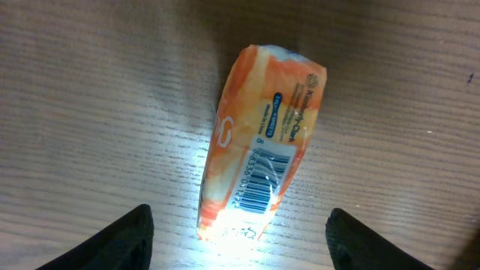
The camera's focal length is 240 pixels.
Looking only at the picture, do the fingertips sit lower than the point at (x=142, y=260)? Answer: No
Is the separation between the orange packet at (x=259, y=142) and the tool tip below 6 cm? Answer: Yes
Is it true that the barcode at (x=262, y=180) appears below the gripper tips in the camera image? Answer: No
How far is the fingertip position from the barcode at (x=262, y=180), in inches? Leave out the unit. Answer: 0.9
